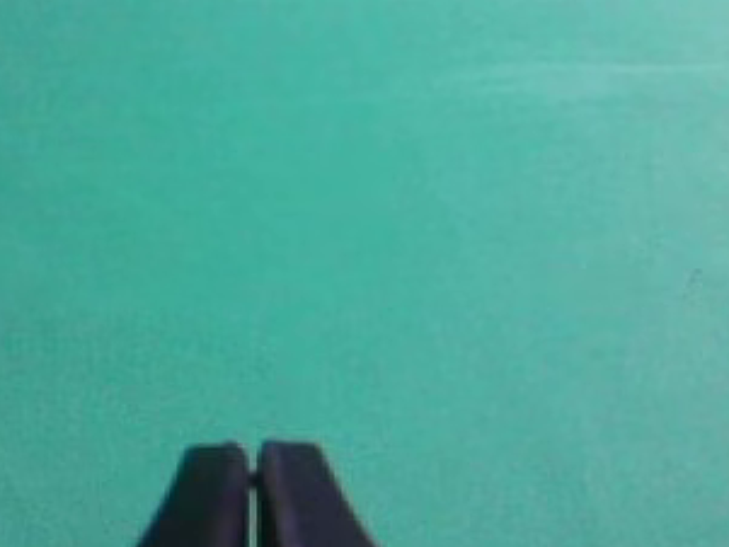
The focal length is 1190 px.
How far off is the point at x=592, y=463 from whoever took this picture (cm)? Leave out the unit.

29.2

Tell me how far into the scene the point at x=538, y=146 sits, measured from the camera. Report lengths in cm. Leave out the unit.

37.4

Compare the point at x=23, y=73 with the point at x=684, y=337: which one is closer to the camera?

point at x=684, y=337

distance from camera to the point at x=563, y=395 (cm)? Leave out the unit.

30.6

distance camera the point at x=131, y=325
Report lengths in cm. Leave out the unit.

31.4

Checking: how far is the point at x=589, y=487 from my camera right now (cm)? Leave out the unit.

28.7

